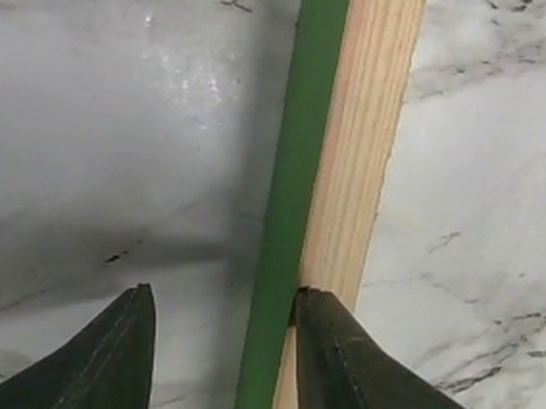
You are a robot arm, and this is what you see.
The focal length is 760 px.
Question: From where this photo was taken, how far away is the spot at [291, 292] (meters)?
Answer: 0.158 m

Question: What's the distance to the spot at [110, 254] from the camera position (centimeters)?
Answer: 15.3 cm

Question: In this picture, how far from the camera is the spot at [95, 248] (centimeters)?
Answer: 15.1 cm

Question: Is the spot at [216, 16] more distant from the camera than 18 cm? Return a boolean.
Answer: false

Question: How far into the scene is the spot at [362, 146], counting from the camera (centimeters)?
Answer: 14.8 cm

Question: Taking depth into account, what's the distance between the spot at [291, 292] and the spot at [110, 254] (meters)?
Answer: 0.038 m

